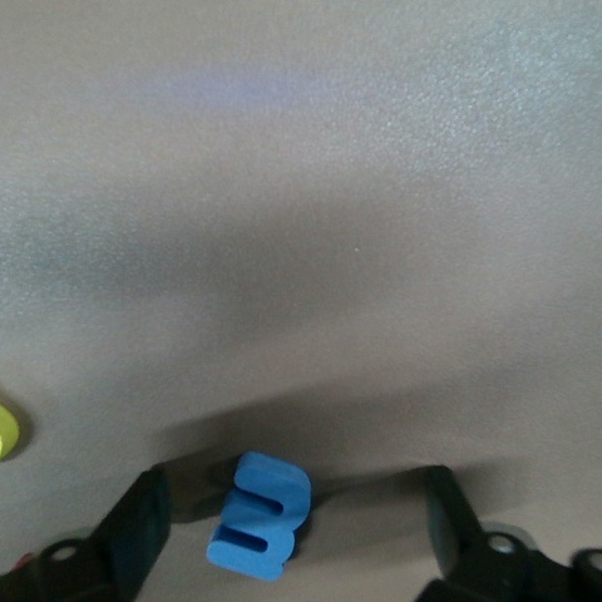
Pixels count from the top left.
To grasp the blue letter, what opening width is needed, in millimeters? Leave out the unit.
23
Compute the depth of the blue letter in camera coordinates. (Unit: millimeters) Leave out the unit.
142
